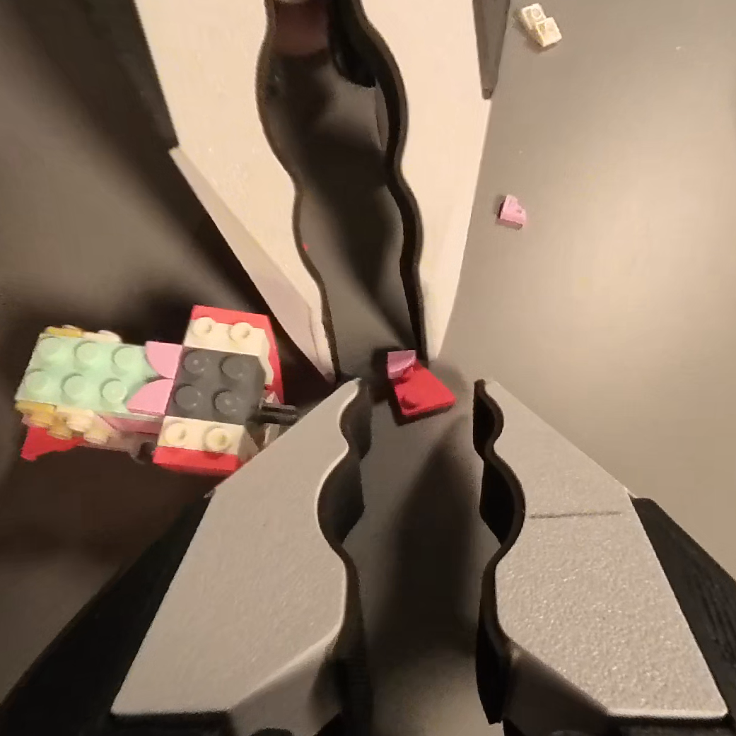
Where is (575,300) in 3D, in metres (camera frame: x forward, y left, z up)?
(0.172, -0.065, 0.019)

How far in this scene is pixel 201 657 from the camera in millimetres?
68

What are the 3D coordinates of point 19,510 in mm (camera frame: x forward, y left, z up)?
(149, 86, -38)

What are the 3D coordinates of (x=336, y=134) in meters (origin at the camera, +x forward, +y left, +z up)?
(0.201, 0.008, 0.074)

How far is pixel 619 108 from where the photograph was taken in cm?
20.5

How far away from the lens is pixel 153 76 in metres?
0.130

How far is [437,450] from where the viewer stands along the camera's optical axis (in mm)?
152

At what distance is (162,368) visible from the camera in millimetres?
126

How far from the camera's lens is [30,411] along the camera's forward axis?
128 millimetres

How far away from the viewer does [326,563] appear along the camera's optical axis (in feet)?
0.265

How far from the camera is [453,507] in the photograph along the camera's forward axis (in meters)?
0.145

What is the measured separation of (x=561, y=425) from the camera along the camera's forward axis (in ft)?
0.505
